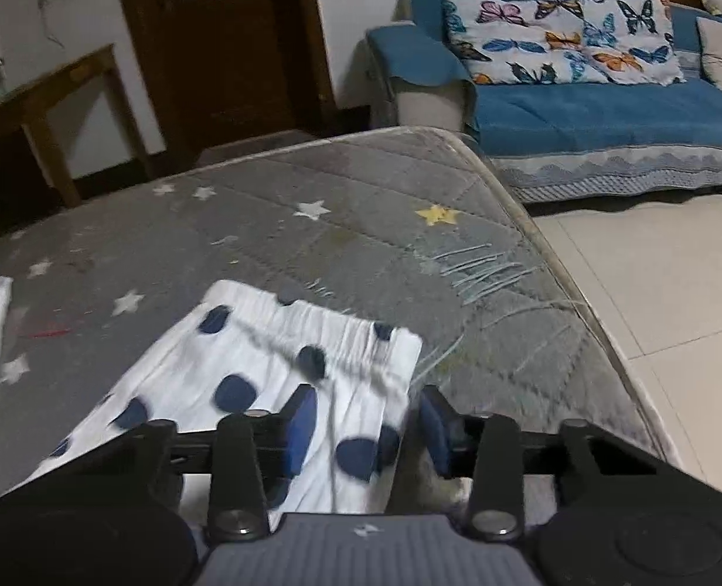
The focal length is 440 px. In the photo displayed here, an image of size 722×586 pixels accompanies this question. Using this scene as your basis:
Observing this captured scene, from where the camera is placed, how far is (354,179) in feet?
1.02

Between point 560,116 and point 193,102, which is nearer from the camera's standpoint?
point 560,116

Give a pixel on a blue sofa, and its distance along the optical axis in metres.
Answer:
(629, 119), 1.138 metres

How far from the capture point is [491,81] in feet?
4.56

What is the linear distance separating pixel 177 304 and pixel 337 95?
189.4 cm

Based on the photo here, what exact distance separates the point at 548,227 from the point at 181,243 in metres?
1.24

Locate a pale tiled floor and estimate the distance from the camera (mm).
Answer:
(717, 294), 964 mm

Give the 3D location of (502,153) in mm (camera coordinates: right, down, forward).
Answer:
(404, -398, 1154)

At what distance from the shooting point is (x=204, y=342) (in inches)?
7.81

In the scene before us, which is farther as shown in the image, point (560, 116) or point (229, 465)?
point (560, 116)

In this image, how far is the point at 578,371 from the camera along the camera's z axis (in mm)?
166

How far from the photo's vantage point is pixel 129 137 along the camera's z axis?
1871 millimetres

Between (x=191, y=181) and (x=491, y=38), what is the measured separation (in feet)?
5.06

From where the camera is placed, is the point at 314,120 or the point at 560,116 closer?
the point at 560,116

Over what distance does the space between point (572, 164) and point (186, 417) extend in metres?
1.31

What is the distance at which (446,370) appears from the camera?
179 millimetres

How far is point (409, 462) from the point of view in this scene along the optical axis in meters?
0.14

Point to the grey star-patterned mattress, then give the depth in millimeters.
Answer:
(342,201), 292 millimeters

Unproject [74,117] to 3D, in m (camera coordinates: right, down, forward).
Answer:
(-1.474, -0.896, 1.748)

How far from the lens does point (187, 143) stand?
2026mm
